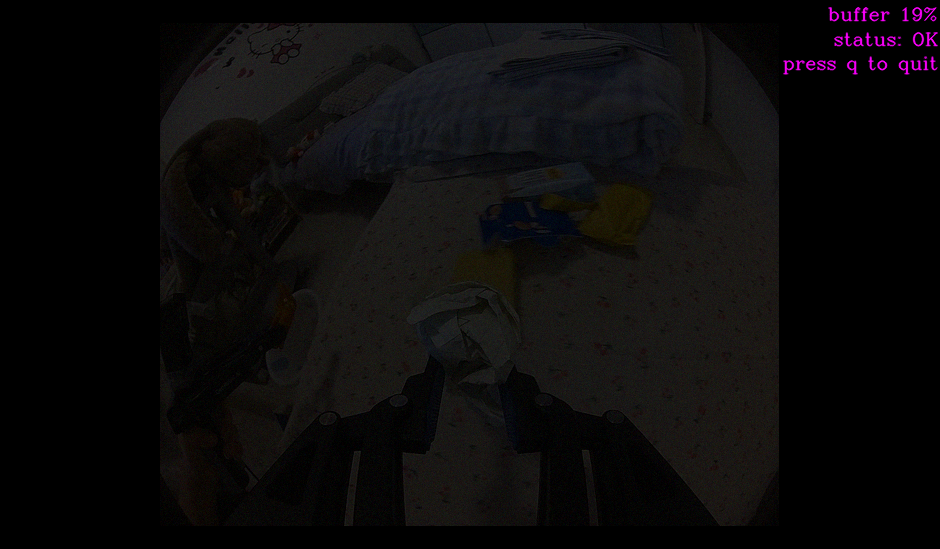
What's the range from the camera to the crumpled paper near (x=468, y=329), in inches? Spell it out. Four inches.
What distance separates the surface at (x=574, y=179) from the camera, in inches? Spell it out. Ten inches.
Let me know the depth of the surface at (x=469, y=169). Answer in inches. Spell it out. Fourteen inches.
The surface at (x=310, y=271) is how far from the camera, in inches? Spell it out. Thirty-eight inches.
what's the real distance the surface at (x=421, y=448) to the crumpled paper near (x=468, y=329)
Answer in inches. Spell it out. Two inches.
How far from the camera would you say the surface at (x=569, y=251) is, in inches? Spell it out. Nine inches.
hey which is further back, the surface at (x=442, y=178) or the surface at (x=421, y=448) The surface at (x=442, y=178).
